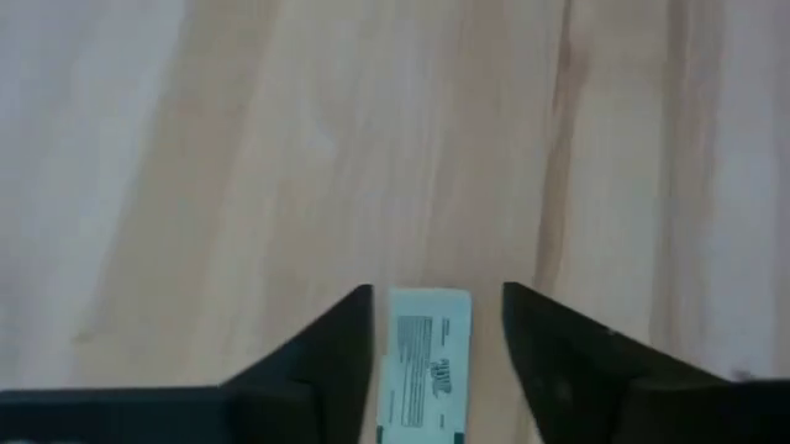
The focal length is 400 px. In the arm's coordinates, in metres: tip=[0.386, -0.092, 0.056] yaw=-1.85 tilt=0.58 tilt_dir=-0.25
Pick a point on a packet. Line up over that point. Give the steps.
Packet: at (430, 361)
Going straight down, the gripper lands at: (426, 305)
Error right in the picture ≈ 0.002 m
Error up in the picture ≈ -0.023 m
Picture right, in the arm's axes = (cos(yaw), sin(yaw)) = (cos(-1.85), sin(-1.85)) = (-0.276, -0.961)
Picture up, in the arm's axes = (-sin(yaw), cos(yaw)) = (0.961, -0.276)
Move = error right × picture right + error up × picture up = 0.002 × (-0.276, -0.961) + (-0.023) × (0.961, -0.276) = (-0.023, 0.004) m
Goal = tip + move = (0.386, -0.092) + (-0.023, 0.004) = (0.363, -0.088) m
Length of the move = √((-0.023)² + 0.004²) = 0.023 m
Lined up to begin with (within 0.02 m)? 0.023 ≥ 0.02, so no
